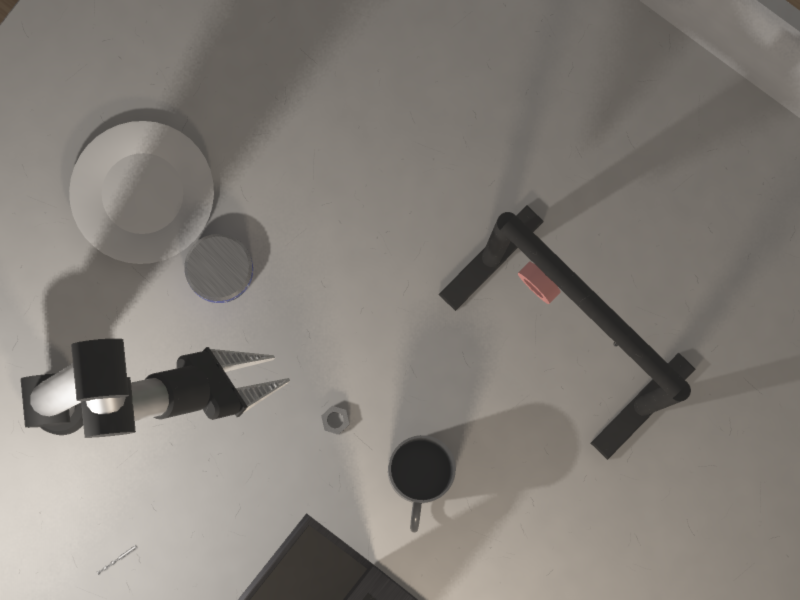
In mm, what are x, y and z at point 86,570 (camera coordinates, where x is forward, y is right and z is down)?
(2747, -391, 338)

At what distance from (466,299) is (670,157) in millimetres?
320

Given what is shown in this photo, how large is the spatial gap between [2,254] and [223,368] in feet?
1.512

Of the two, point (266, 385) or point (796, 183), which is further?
point (796, 183)

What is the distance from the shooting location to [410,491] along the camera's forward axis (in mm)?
2760

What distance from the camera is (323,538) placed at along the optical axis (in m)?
2.618

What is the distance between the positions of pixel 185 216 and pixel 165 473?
32.5cm

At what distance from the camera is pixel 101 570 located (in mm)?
2743

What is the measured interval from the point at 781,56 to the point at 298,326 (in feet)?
2.248

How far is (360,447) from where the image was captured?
276.8 centimetres

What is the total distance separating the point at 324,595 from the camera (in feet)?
8.824

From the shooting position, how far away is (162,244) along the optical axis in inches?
109.41

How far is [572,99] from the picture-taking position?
9.244 ft

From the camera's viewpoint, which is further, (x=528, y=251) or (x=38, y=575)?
(x=38, y=575)

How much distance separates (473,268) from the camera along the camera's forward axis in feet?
9.125

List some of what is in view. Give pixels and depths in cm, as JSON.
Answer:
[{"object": "mug", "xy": [421, 472], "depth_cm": 276.2}]

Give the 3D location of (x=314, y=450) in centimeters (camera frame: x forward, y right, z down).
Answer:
(276.7, -10.7, 18.9)
